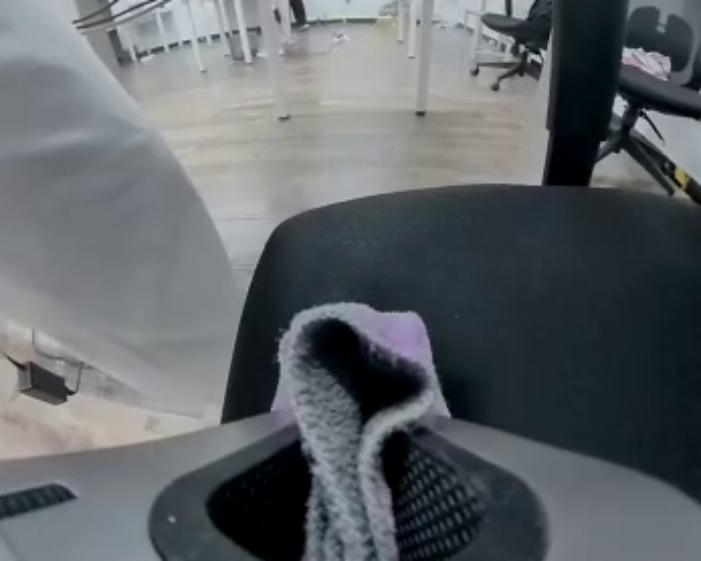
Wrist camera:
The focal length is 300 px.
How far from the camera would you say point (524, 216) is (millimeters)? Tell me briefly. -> Roughly 168 mm from the viewpoint.
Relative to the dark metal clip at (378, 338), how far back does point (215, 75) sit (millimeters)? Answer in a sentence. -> There isn't a dark metal clip in this view.
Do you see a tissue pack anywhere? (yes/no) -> no
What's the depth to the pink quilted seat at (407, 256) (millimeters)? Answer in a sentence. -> The camera can't see the pink quilted seat from here.
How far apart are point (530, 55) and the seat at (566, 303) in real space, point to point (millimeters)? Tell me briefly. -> Around 2625 mm.
